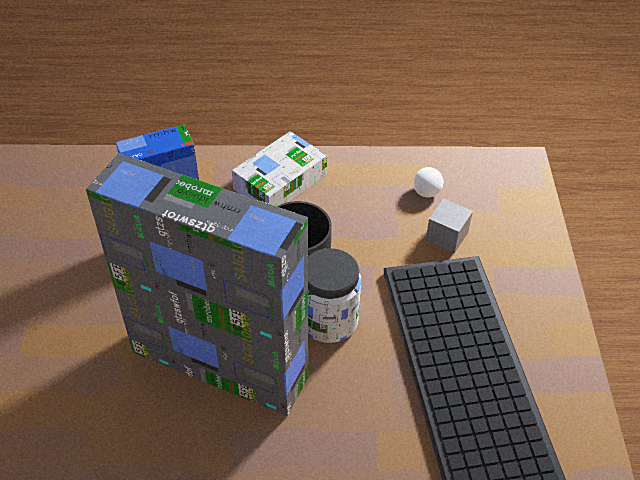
**Who's farther from the camera here, the jar seen at (332, 295) or the cube seen at (448, 225)?**
the cube

**Who's farther from the camera here, the box seen at (280, 171) or the spot at pixel (600, 305)?**
the spot at pixel (600, 305)

**Who's farther from the camera here, the ball seen at (428, 182) or the spot at pixel (469, 132)?**
the spot at pixel (469, 132)

**Who's farther from the camera here, the spot at pixel (337, 13) or the spot at pixel (207, 345)?**
the spot at pixel (337, 13)

**Who's farther from the camera here, the spot at pixel (22, 333) or the spot at pixel (59, 129)?**
the spot at pixel (59, 129)

**What distance separates the spot at pixel (136, 307) from the camera? Answer in centimetres.**
92.2 centimeters

**Please determine how far apart the box seen at (280, 171) and the spot at pixel (600, 305) are. Answer in centimetres.**
96.8 centimeters

